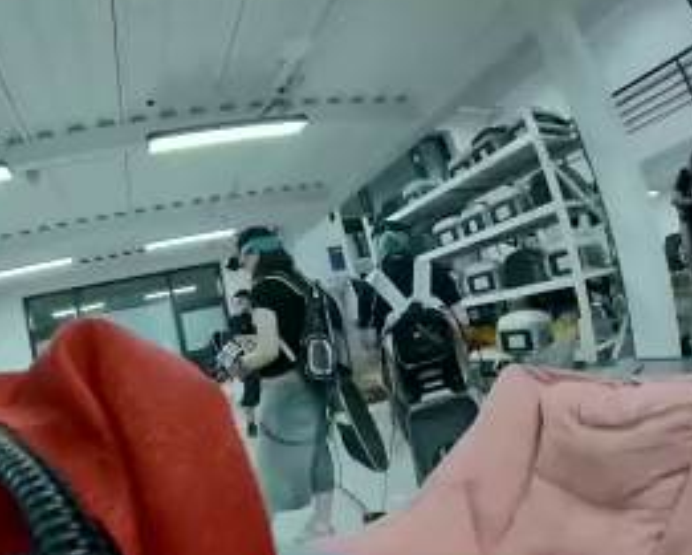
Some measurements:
Q1. How far does the camera sit from the surface at column 361, row 171? (in feet)
A1. 16.6 feet

Q2. How far back from the lens is the surface at column 428, row 78? (in feet)
A2. 12.1 feet

Q3. I want to know how far the surface at column 3, row 351 is from the camera. (in feet)
A3. 12.3 feet

Q4. i need the depth for the surface at column 117, row 306
(in feet)
A4. 14.6 feet

Q5. Which is nearer to the camera, would you say: the surface at column 282, row 431 or the surface at column 356, row 118?
A5. the surface at column 282, row 431

Q6. Is the surface at column 115, row 163 less than 20 feet out from the lens?
A6. yes

Q7. Next, the distance between the surface at column 282, row 431 and the surface at column 356, row 118. (in feet)
A7. 9.6 feet

